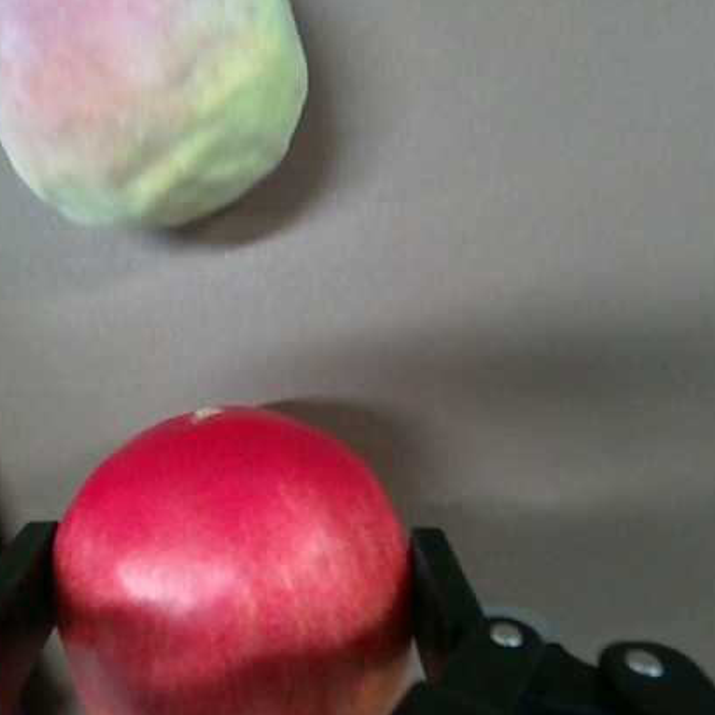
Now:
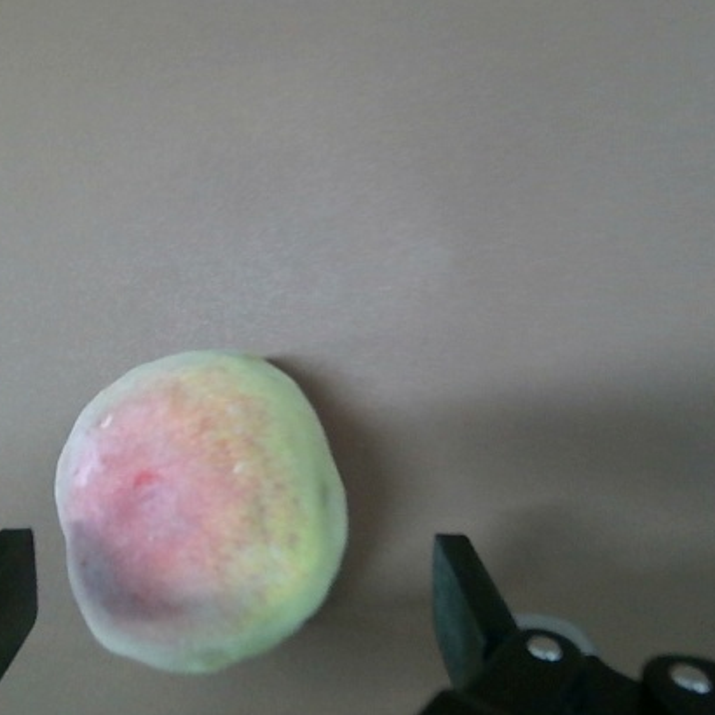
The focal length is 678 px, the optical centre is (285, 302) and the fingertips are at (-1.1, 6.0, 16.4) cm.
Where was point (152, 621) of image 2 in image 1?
[83, 93]
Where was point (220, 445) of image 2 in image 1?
out of view
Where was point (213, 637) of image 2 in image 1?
[158, 121]
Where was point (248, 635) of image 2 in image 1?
[200, 131]
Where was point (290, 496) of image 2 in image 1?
out of view
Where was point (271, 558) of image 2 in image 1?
[225, 21]
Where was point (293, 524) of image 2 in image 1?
out of view
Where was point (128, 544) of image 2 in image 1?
[50, 1]
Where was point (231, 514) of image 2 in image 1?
out of view
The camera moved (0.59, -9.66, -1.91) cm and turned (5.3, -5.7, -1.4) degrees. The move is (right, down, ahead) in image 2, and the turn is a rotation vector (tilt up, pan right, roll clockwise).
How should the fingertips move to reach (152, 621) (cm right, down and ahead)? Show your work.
Match in image 1: (83, 93)
Lens distortion: small
With the camera's turn undone = (83, 93) rotated by (-5.3, 5.7, 1.4) degrees = (163, 160)
Shift in y = 160 - 621 = -461 px
Pixels from centre = 160 - 302 = -142 px
Depth = (focal length · move down - pixels from centre · move ahead) / shift = (678 · (-9.66) - (-142) · (-1.91)) / (-461) = (-6549.48 - 271.22) / (-461) = -6820.7 / (-461) = 14.8 cm
Right of the camera = (x - centre x) · depth / focal length = (152 - 285) · 14.8 / 678 = -2.9 cm
Down from the camera = (y - centre y) · depth / focal length = (621 - 302) · 14.8 / 678 = 7.0 cm
Offset = (right, down, depth) - fingertips = (-2.9, 7.0, 14.8) - (-1.1, 6.0, 16.4) = (-1.8, 1.0, -1.6) cm
Between the fingers? yes
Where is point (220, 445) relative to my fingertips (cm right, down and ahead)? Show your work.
Match in image 1: out of view, so can't triangulate
Estimated depth ≈ 15.1 cm
Right of the camera = (x - centre x) · depth / focal length = (220 - 285) · 15.1 / 678 = -1.4 cm
Down from the camera = (y - centre y) · depth / focal length = (445 - 302) · 15.1 / 678 = 3.2 cm
Offset = (right, down, depth) - fingertips = (-1.4, 3.2, 15.1) - (-1.1, 6.0, 16.4) = (-0.3, -2.8, -1.3) cm
Between the fingers? no
